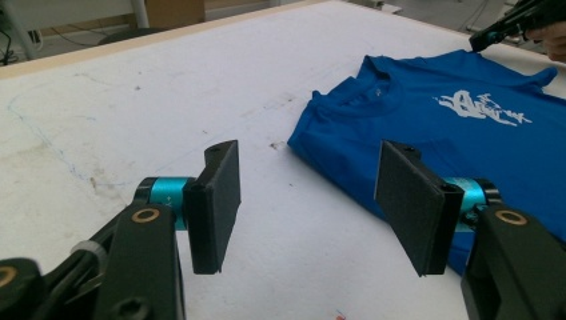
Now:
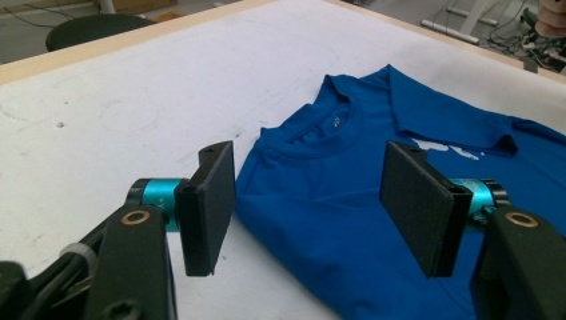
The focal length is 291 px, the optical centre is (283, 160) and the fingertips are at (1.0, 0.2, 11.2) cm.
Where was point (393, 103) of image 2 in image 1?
[429, 80]
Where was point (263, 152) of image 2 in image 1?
[317, 109]
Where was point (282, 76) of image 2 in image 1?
[324, 59]
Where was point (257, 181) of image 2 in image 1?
[313, 130]
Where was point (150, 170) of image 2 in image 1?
[217, 121]
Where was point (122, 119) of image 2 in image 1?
[188, 85]
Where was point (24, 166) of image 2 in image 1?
[113, 114]
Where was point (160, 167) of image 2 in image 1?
[226, 120]
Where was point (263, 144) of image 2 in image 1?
[316, 103]
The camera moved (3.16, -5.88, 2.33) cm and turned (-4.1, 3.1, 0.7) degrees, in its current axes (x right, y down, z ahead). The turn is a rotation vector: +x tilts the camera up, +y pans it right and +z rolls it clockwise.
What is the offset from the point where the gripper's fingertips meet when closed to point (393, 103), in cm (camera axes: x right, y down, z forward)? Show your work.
In image 1: (429, 80)
Lens distortion: small
Corrected for the turn = (429, 80) rotated by (4.1, -3.1, -0.7) degrees = (412, 58)
Shift in y = 58 - 103 = -45 px
Pixels from centre = 58 - 160 = -102 px
Depth = (focal length * move down - pixels from centre * move ahead) / shift = (291 * (-5.88) - (-102) * 2.33) / (-45) = (-1711.08 - (-237.66)) / (-45) = -1473.42 / (-45) = 32.7 cm
Right of the camera = (x - centre x) * depth / focal length = (393 - 283) * 32.7 / 291 = 12.4 cm
Down from the camera = (y - centre y) * depth / focal length = (103 - 160) * 32.7 / 291 = -6.4 cm
From the fingertips = (right, down, depth) - fingertips = (12.4, -6.4, 32.7) - (1.0, 0.2, 11.2) = (11.4, -6.6, 21.5) cm
Would the fingertips close on that exact spot? no
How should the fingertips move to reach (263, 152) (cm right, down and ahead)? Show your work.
In image 1: (317, 109)
Lens distortion: small
Corrected for the turn = (317, 109) rotated by (4.1, -3.1, -0.7) degrees = (301, 87)
Shift in y = 87 - 152 = -65 px
Pixels from centre = 87 - 160 = -73 px
Depth = (focal length * move down - pixels from centre * move ahead) / shift = (291 * (-5.88) - (-73) * 2.33) / (-65) = (-1711.08 - (-170.09)) / (-65) = -1540.99 / (-65) = 23.7 cm
Right of the camera = (x - centre x) * depth / focal length = (263 - 283) * 23.7 / 291 = -1.6 cm
Down from the camera = (y - centre y) * depth / focal length = (152 - 160) * 23.7 / 291 = -0.7 cm
From the fingertips = (right, down, depth) - fingertips = (-1.6, -0.7, 23.7) - (1.0, 0.2, 11.2) = (-2.6, -0.9, 12.5) cm
Would the fingertips close on that exact spot? no
